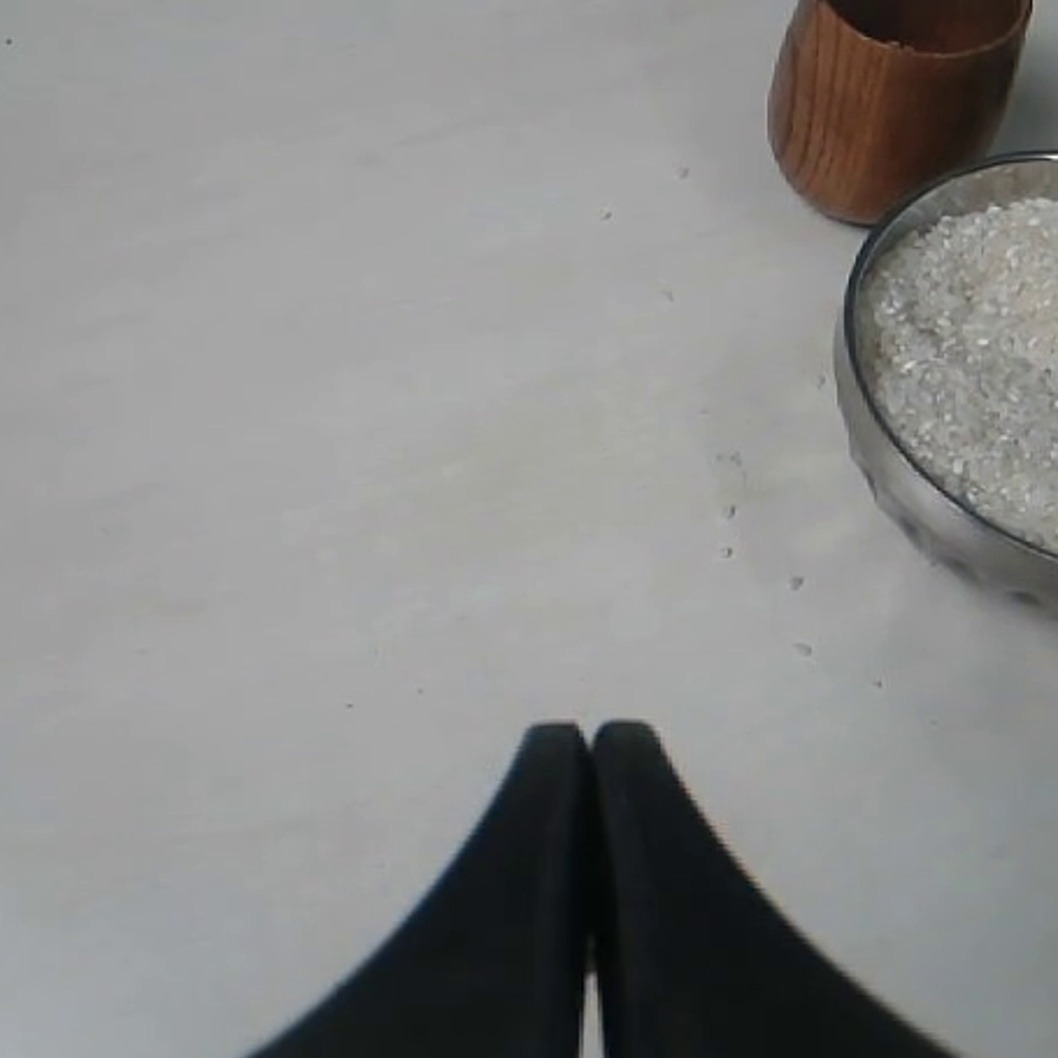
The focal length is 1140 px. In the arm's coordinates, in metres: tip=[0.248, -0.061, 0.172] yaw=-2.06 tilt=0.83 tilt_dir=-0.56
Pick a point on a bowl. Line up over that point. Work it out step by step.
Bowl: pixel (942, 524)
Spot straight below the gripper: (526, 976)
Error right in the picture ≈ 0.101 m
Error up in the picture ≈ 0.100 m
Picture right, in the arm's axes = (cos(yaw), sin(yaw)) = (cos(-2.06), sin(-2.06)) = (-0.470, -0.883)
Picture up, in the arm's axes = (-sin(yaw), cos(yaw)) = (0.883, -0.470)
Move = error right · picture right + error up · picture up = 0.101 · (-0.470, -0.883) + 0.100 · (0.883, -0.470) = (0.041, -0.136) m
Goal = tip + move = (0.248, -0.061) + (0.041, -0.136) = (0.289, -0.197) m
Length of the move = √(0.041² + (-0.136)²) = 0.142 m
Lined up before the move (within 0.02 m)? 0.142 ≥ 0.02, so no
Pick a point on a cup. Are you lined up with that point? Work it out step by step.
Cup: pixel (891, 91)
Spot straight below the gripper: (526, 976)
Error right in the picture ≈ 0.104 m
Error up in the picture ≈ 0.243 m
Picture right, in the arm's axes = (cos(yaw), sin(yaw)) = (cos(-2.06), sin(-2.06)) = (-0.470, -0.883)
Picture up, in the arm's axes = (-sin(yaw), cos(yaw)) = (0.883, -0.470)
Move = error right · picture right + error up · picture up = 0.104 · (-0.470, -0.883) + 0.243 · (0.883, -0.470) = (0.166, -0.206) m
Goal = tip + move = (0.248, -0.061) + (0.166, -0.206) = (0.414, -0.267) m
Length of the move = √(0.166² + (-0.206)²) = 0.265 m
Lined up (within 0.02 m)? 0.265 ≥ 0.02, so no
